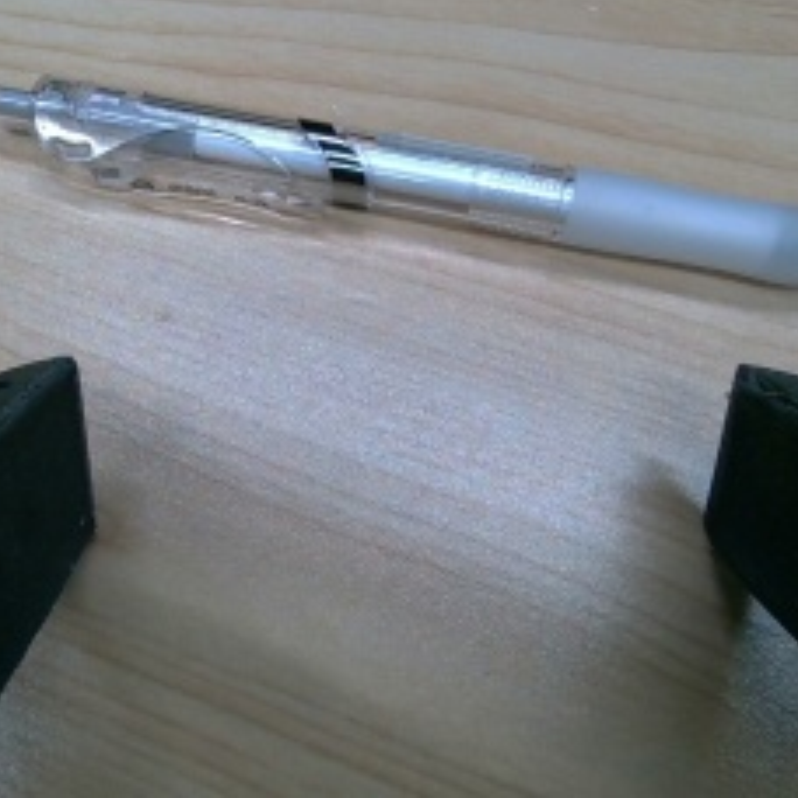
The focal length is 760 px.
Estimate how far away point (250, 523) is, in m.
0.099
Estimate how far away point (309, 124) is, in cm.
11.7
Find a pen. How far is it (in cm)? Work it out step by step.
Pixel: (159, 145)
Edges: (453, 223), (465, 147)
Apparent size = √((465 − 453)² + (223 − 147)²) = 77 px
Physical size ≈ 1.1 cm
Distance from the camera = focal length × physical size / apparent size = 760 × 1.1 / 77 = 10.9 cm
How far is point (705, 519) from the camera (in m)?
0.099
